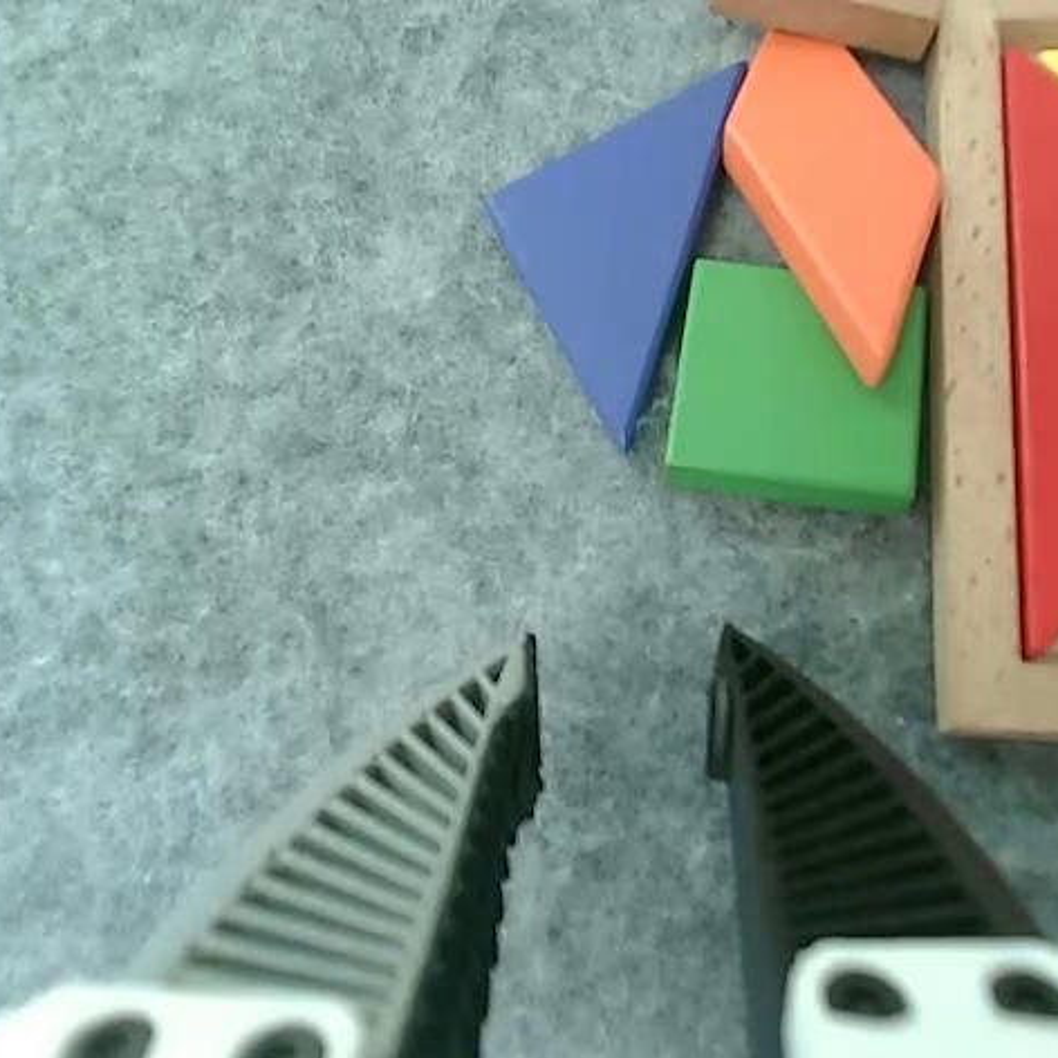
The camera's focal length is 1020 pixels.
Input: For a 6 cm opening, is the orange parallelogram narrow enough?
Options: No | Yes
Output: Yes
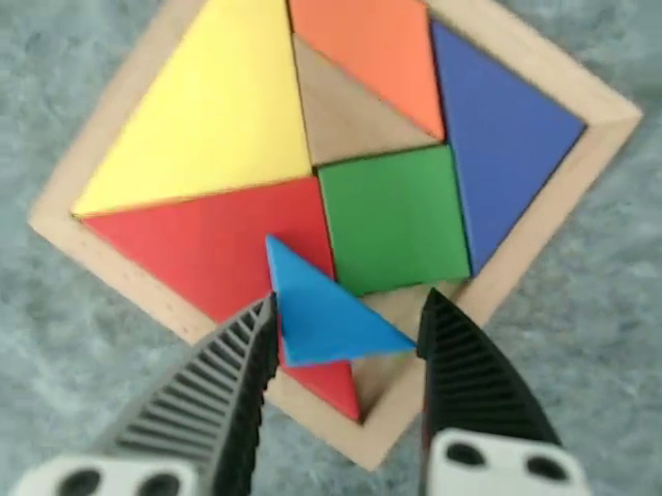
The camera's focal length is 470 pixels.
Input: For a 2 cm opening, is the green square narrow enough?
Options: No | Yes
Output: No
